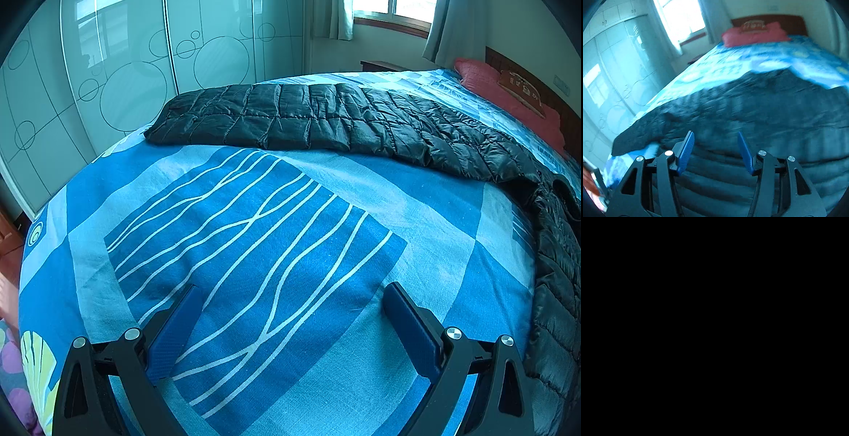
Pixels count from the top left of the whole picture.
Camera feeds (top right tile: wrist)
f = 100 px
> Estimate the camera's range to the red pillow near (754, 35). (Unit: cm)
The z-distance from the camera to the red pillow near (754, 35) is 86.7 cm.
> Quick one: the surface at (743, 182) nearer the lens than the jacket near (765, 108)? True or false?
True
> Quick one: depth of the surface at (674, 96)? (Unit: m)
Measured from the camera, the surface at (674, 96) is 0.461 m away.
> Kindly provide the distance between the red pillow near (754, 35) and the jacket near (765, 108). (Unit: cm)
The direct distance between the red pillow near (754, 35) and the jacket near (765, 108) works out to 107.6 cm.
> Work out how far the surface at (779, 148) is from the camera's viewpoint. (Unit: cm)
From the viewpoint of this photo, the surface at (779, 148) is 14.3 cm away.
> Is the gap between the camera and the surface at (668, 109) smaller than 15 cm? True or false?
False
